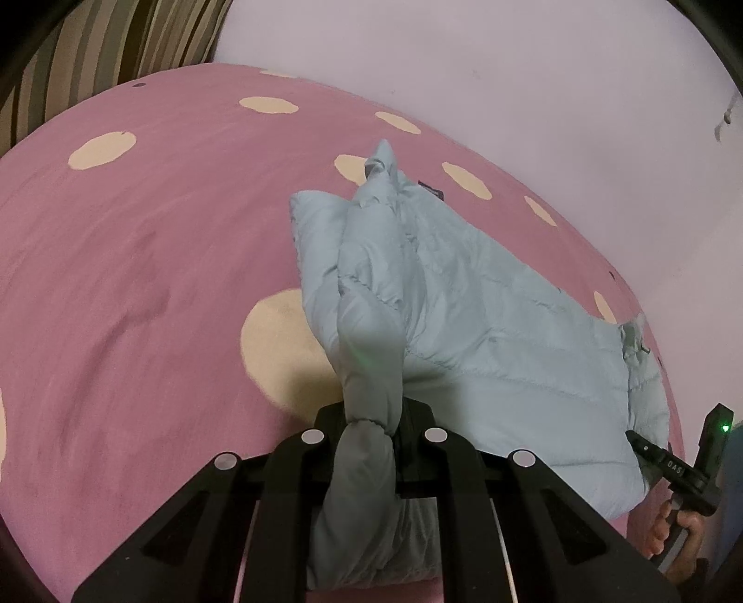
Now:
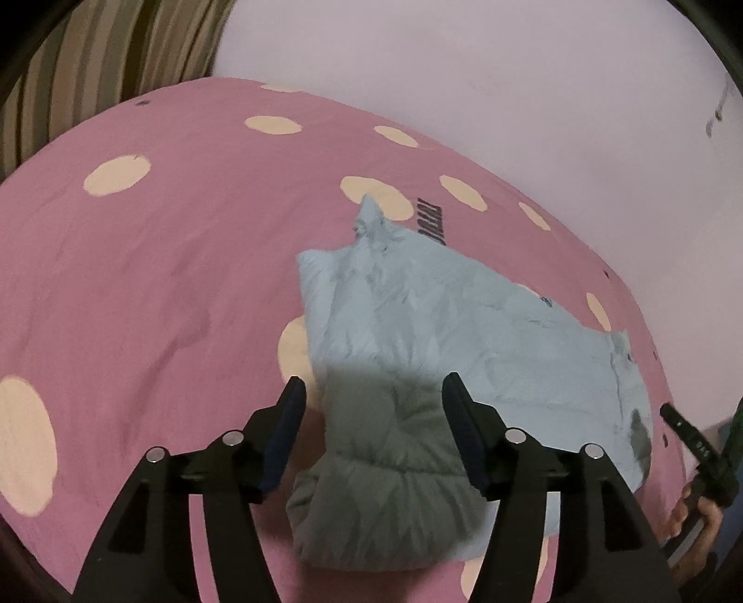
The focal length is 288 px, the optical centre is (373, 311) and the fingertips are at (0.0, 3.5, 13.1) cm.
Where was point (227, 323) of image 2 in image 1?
[186, 303]
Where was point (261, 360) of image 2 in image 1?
[219, 344]
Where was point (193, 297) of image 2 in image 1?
[153, 272]
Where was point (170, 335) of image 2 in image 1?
[121, 312]
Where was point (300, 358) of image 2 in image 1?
[266, 344]
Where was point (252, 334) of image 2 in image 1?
[212, 314]
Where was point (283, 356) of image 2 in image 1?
[246, 340]
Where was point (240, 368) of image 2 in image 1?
[194, 354]
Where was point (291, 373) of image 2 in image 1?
[256, 361]
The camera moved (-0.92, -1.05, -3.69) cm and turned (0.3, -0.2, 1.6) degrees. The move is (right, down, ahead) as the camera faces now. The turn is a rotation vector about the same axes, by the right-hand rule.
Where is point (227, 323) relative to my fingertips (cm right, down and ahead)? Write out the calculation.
In image 1: (186, 303)
Lens distortion: too large to triangulate
Depth by eye ~ 18.3 cm
Right of the camera ~ -10.2 cm
Down from the camera ~ 0.9 cm
Offset = (right, down, depth) - fingertips = (-10.2, 0.9, 18.3) - (0.0, 3.5, 13.1) = (-10.2, -2.6, 5.2) cm
Is that point where the fingertips would close? no
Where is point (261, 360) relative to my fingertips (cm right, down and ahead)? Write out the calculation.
In image 1: (219, 344)
Lens distortion: too large to triangulate
Depth by eye ~ 17.6 cm
Right of the camera ~ -7.3 cm
Down from the camera ~ 3.2 cm
Offset = (right, down, depth) - fingertips = (-7.3, 3.2, 17.6) - (0.0, 3.5, 13.1) = (-7.3, -0.3, 4.5) cm
Is that point where the fingertips would close? no
